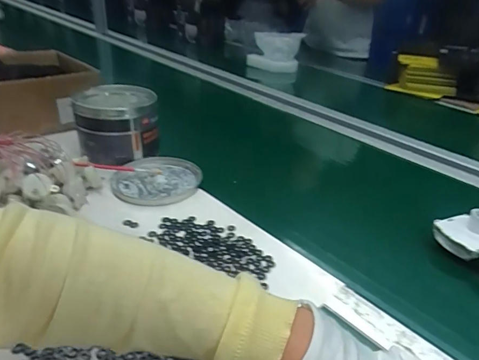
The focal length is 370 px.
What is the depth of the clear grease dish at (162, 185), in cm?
58.8
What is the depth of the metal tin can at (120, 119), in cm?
64.0
